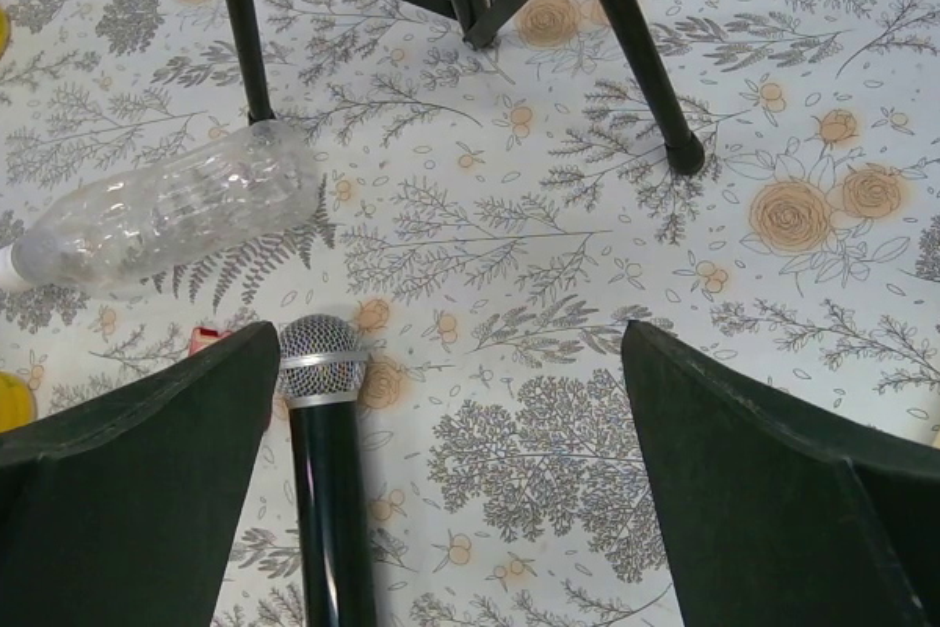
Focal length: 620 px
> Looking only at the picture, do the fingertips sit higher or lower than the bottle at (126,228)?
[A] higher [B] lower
[B] lower
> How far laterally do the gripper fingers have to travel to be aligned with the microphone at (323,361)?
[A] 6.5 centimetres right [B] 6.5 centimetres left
[B] 6.5 centimetres left
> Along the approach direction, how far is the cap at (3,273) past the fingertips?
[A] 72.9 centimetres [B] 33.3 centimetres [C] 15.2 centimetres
[C] 15.2 centimetres
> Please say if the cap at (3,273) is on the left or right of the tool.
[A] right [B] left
[B] left
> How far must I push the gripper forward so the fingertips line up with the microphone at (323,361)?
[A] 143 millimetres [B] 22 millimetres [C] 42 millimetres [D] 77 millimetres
[D] 77 millimetres
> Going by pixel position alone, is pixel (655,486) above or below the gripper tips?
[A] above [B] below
[B] below
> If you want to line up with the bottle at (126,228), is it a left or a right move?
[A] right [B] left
[B] left
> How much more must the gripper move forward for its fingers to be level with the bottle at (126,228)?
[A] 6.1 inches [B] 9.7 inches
[A] 6.1 inches
